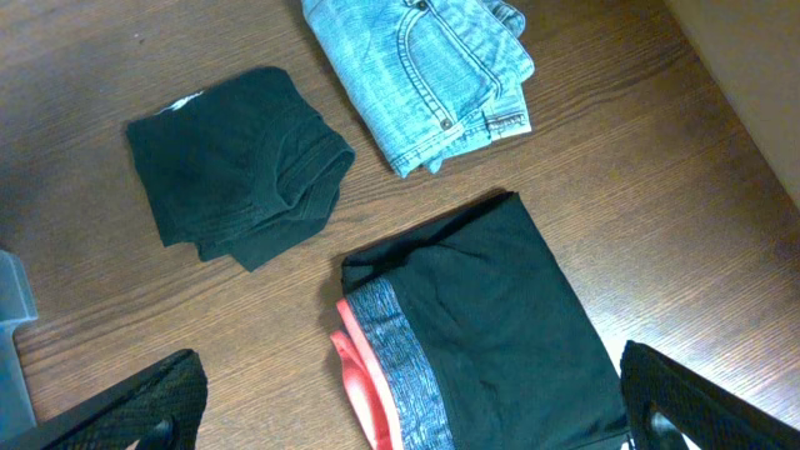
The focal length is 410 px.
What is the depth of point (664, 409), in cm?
7.3
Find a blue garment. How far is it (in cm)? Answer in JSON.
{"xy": [431, 61], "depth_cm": 35.0}
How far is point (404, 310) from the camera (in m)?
0.317
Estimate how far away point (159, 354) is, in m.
0.338
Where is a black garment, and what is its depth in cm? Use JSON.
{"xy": [243, 160], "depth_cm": 33.5}
